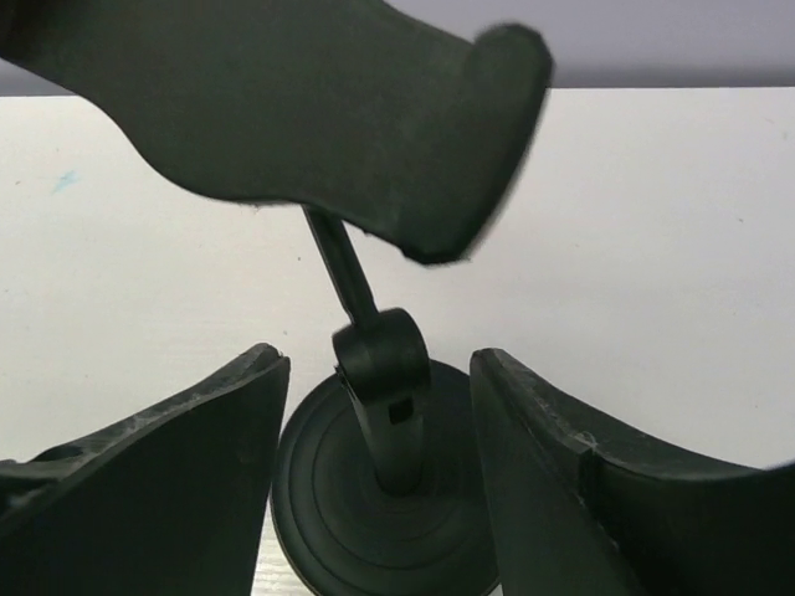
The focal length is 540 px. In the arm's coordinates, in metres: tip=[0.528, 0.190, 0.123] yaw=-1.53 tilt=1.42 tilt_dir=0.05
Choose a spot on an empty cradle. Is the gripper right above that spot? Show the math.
Empty cradle: pixel (299, 112)
Going straight down, the gripper lands at: (378, 361)
Offset right in the picture ≈ -0.003 m
Offset up in the picture ≈ -0.009 m, after correcting for the viewing angle (in raw pixels, the point is above the landing spot)
Picture right, in the arm's axes = (cos(yaw), sin(yaw)) = (cos(-1.53), sin(-1.53)) = (0.041, -0.999)
Picture up, in the arm's axes = (-sin(yaw), cos(yaw)) = (0.999, 0.041)
Move = offset right × picture right + offset up × picture up = -0.003 × (0.041, -0.999) + (-0.009) × (0.999, 0.041) = (-0.009, 0.003) m
Goal = tip + move = (0.528, 0.190) + (-0.009, 0.003) = (0.519, 0.193) m
Length of the move = √((-0.009)² + 0.003²) = 0.009 m
Lined up (within 0.02 m)? 0.009 < 0.02, so yes
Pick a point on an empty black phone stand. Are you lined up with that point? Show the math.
Empty black phone stand: pixel (362, 496)
Going straight down, the gripper lands at: (378, 361)
Offset right in the picture ≈ -0.012 m
Offset up in the picture ≈ -0.019 m
Picture right, in the arm's axes = (cos(yaw), sin(yaw)) = (cos(-1.53), sin(-1.53)) = (0.041, -0.999)
Picture up, in the arm's axes = (-sin(yaw), cos(yaw)) = (0.999, 0.041)
Move = offset right × picture right + offset up × picture up = -0.012 × (0.041, -0.999) + (-0.019) × (0.999, 0.041) = (-0.019, 0.011) m
Goal = tip + move = (0.528, 0.190) + (-0.019, 0.011) = (0.509, 0.201) m
Length of the move = √((-0.019)² + 0.011²) = 0.022 m
Lined up (within 0.02 m)? 0.022 ≥ 0.02, so no
